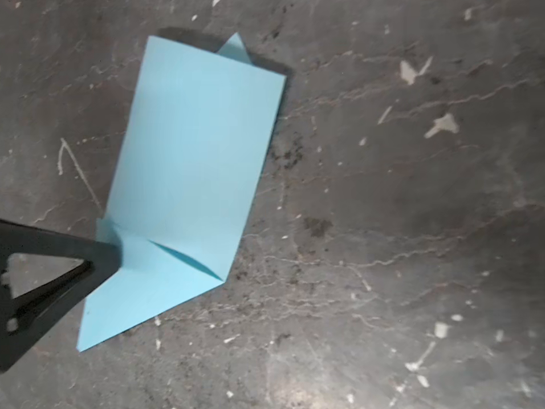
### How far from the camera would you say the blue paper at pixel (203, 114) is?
20.7cm

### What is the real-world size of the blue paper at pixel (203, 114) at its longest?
15.0cm

